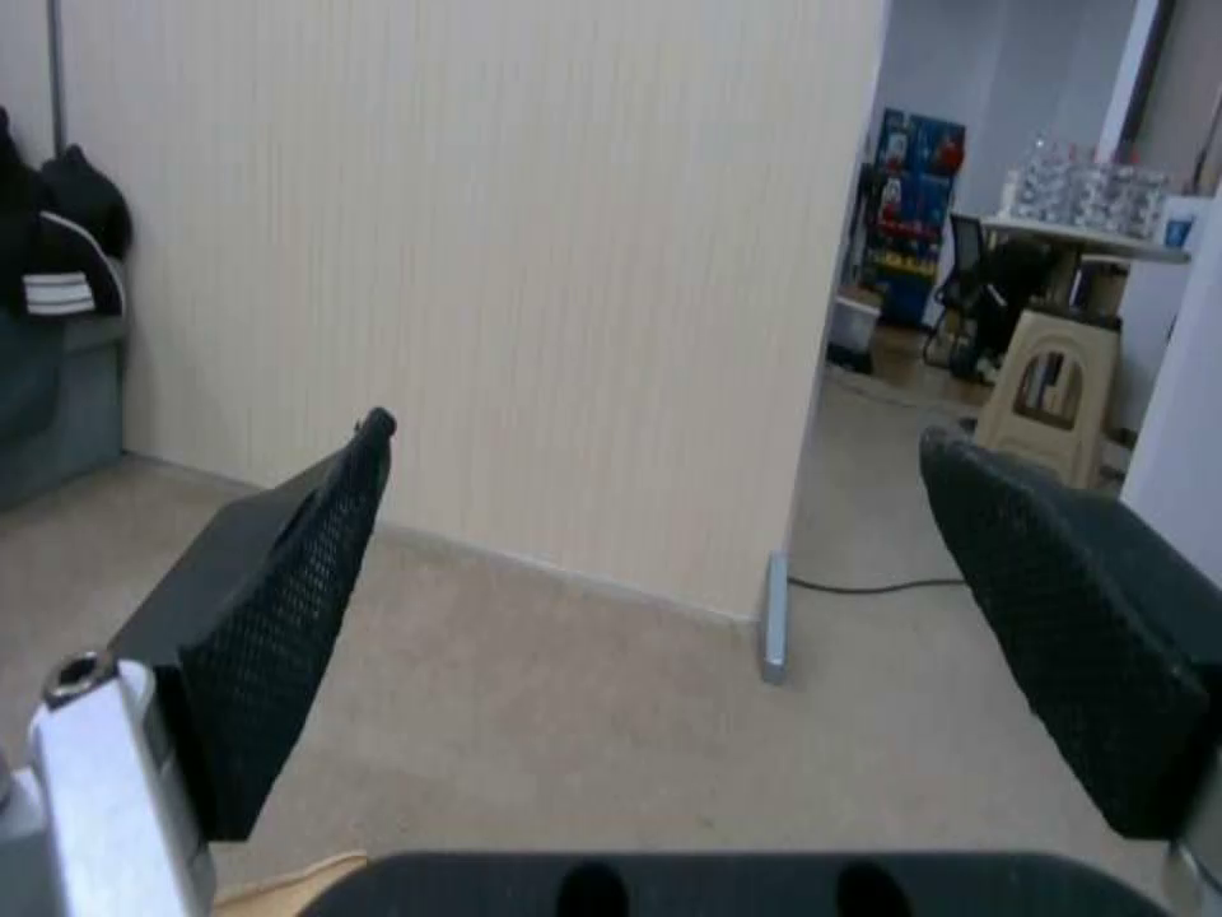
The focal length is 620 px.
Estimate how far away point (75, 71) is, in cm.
102.0
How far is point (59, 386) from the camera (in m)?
0.986
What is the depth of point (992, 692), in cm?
104.4
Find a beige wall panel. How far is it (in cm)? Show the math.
Position in the image: (533, 256)
Edge pixels: (136, 308), (825, 308)
Size in pixels = 825 - 136 = 689 px
Actual size ≈ 118.6 cm
Distance from the camera = focal length · actual size / size in pixels = 620 · 118.6 / 689 = 106.7 cm
